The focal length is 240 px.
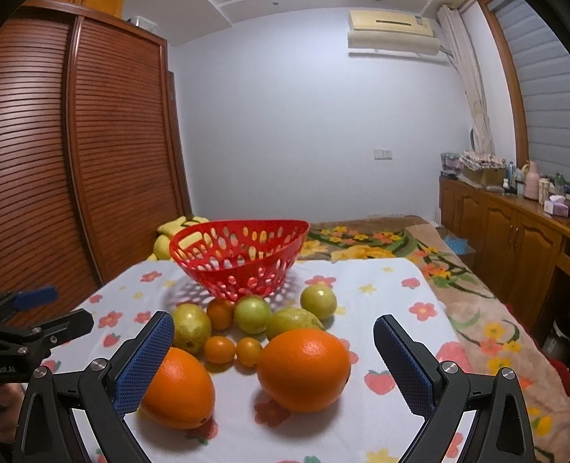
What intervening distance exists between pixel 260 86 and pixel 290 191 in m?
1.062

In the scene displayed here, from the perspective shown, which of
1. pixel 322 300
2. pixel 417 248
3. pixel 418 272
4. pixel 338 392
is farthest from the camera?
pixel 417 248

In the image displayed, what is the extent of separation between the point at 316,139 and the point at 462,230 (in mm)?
1487

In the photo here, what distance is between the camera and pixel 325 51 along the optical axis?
1748 mm

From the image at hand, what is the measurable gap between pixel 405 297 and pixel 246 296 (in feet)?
0.805

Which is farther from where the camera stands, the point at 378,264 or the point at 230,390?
the point at 378,264

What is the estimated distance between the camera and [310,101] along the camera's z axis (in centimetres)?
194.3

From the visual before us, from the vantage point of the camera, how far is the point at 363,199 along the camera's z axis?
2.172 metres

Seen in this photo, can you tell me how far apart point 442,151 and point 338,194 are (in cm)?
114.7

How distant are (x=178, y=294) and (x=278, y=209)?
195.8cm

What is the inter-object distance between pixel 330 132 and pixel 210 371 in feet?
6.959

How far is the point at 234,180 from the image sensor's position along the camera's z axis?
2305mm

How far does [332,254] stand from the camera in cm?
116.8

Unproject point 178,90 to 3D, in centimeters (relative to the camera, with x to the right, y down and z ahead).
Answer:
(-109.1, -150.2, 205.5)

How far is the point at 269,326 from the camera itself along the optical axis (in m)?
0.257

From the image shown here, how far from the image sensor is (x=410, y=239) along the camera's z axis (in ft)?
3.956

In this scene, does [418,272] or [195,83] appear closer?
[418,272]

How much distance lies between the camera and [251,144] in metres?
2.162

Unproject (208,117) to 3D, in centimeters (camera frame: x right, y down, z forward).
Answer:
(-74.5, -113.6, 212.4)

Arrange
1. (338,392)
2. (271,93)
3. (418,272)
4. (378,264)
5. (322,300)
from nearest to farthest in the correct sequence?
(338,392), (322,300), (418,272), (378,264), (271,93)

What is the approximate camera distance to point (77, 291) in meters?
0.659

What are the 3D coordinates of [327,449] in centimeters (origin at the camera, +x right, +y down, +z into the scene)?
(3.9, 18.3, 14.0)

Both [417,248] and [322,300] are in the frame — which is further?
[417,248]
